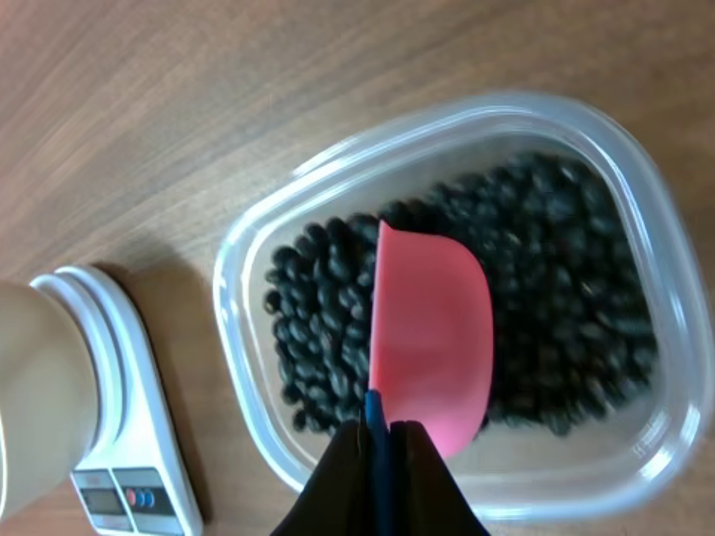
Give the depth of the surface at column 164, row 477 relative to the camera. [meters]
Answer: roughly 0.339 meters
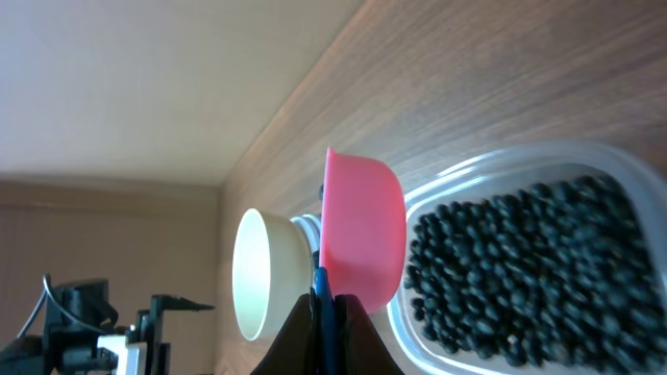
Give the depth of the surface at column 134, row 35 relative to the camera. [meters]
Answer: roughly 0.481 meters
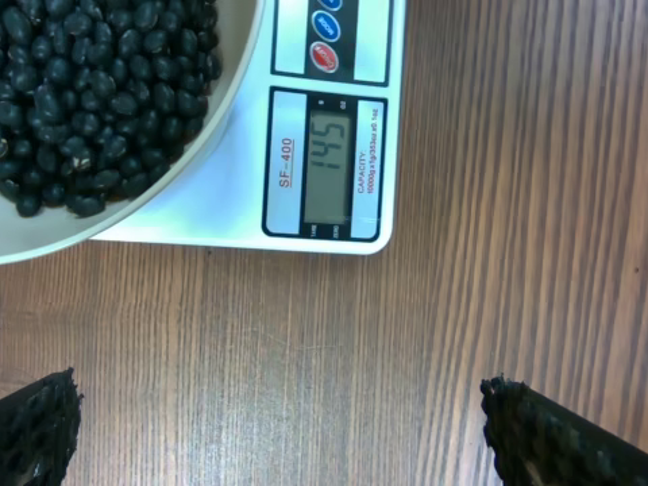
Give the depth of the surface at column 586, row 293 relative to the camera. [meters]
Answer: roughly 0.236 meters
